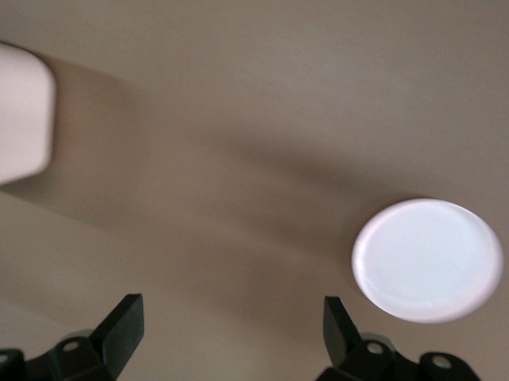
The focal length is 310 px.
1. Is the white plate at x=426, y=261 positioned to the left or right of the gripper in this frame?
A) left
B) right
B)
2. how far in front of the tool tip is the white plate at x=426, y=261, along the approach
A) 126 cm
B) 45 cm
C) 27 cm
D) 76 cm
C)
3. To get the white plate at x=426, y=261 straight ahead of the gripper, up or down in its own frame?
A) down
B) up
A)
